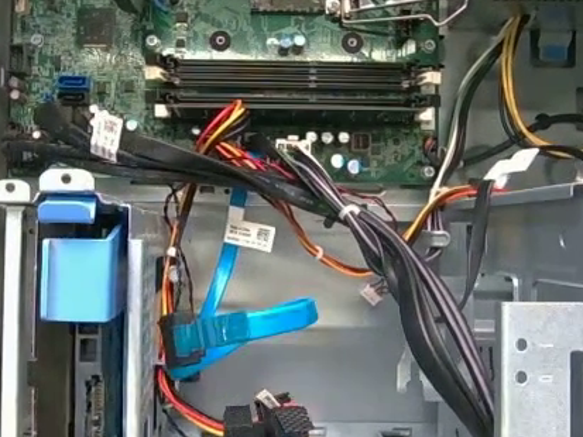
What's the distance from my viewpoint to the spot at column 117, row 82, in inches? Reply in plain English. The spot at column 117, row 82 appears at a camera distance of 12.1 in.
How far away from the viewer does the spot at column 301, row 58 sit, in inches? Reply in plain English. The estimated depth of the spot at column 301, row 58 from the camera is 12.6 in.
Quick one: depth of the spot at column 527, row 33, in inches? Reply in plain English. From where the picture was taken, the spot at column 527, row 33 is about 13.5 in away.
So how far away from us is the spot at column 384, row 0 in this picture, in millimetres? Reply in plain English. The depth of the spot at column 384, row 0 is 323 mm.
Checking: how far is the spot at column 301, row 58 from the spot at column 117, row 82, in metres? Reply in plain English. From the spot at column 301, row 58 to the spot at column 117, row 82 it is 0.105 m.
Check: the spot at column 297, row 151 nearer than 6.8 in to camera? No
